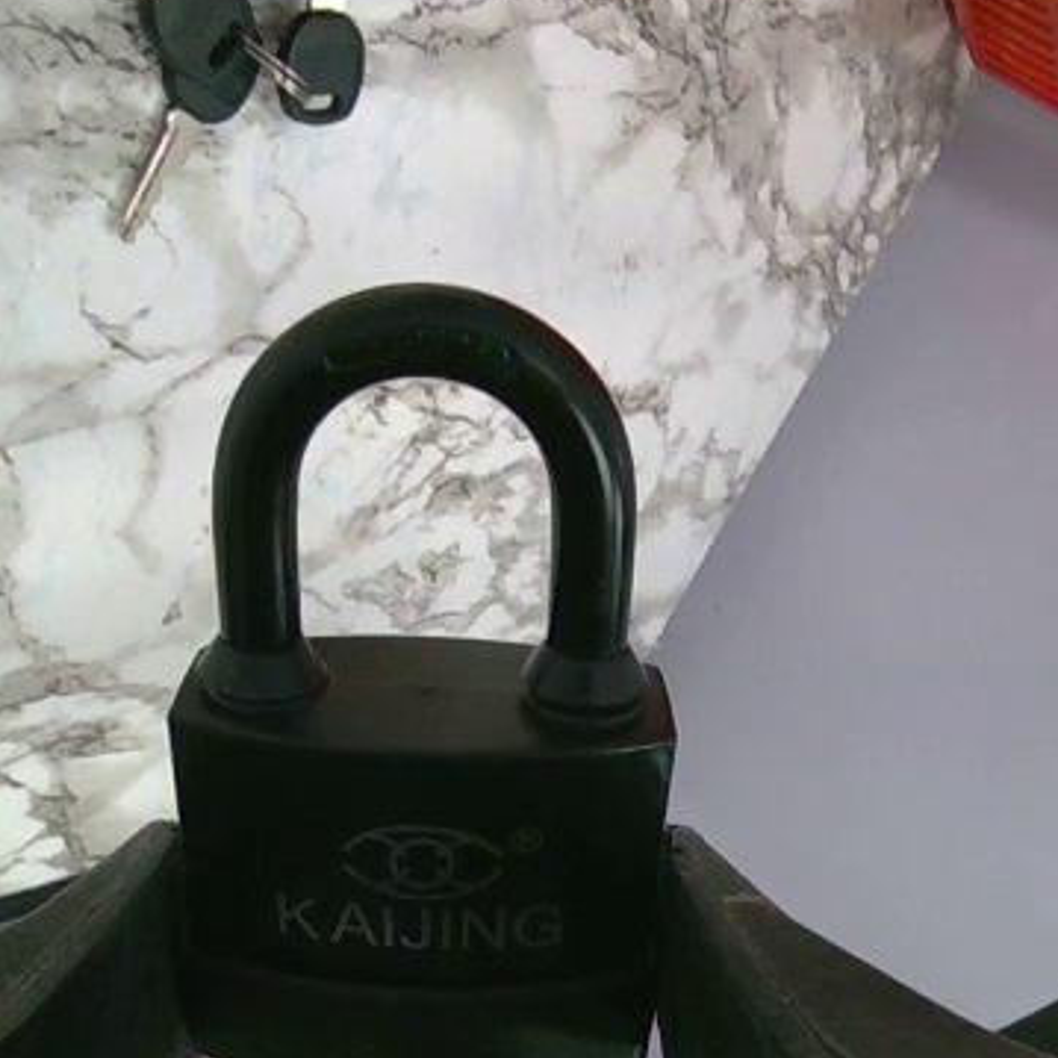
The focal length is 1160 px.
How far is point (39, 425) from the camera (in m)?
0.280
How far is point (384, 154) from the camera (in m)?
0.312
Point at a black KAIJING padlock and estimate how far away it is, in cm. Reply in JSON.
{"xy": [425, 817], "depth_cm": 11.5}
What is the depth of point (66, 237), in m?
0.255
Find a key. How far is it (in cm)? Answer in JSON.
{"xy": [322, 45], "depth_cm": 25.4}
